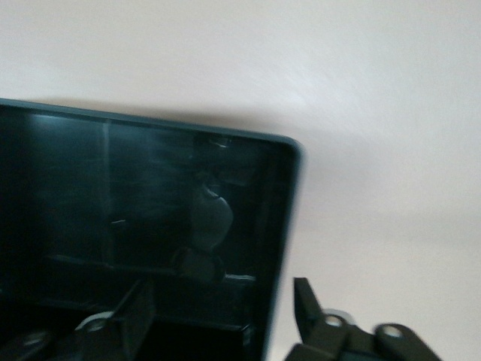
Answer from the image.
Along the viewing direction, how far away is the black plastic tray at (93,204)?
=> approx. 0.301 metres
